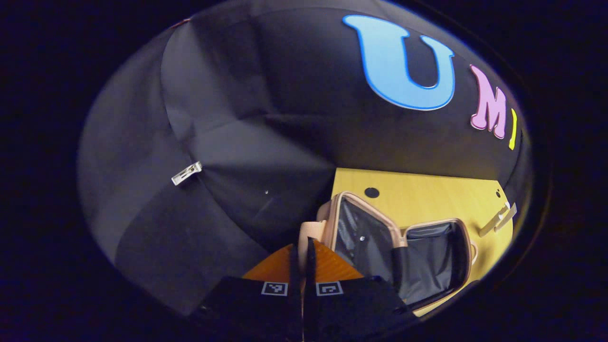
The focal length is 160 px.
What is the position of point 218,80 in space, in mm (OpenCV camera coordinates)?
(-189, -226, 227)

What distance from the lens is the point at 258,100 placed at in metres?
0.311

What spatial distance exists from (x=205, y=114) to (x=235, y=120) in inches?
3.01

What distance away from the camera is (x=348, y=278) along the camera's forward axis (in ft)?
0.232

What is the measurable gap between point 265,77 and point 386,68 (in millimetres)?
266

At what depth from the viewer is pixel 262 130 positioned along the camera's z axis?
36.1 cm

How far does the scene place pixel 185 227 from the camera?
237 mm

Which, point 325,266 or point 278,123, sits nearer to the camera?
point 325,266

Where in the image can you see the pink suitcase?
[429,259]

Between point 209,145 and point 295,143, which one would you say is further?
point 295,143

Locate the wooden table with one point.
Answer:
(427,190)

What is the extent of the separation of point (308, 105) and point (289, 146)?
137 millimetres

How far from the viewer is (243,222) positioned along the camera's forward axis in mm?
417

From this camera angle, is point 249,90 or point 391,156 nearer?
point 249,90

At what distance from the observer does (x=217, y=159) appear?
31.8 centimetres

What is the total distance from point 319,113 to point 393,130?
209 millimetres

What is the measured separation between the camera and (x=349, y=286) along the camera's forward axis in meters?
0.057

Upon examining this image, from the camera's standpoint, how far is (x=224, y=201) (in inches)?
14.50

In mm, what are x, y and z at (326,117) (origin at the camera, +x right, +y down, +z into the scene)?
(48, -163, 362)
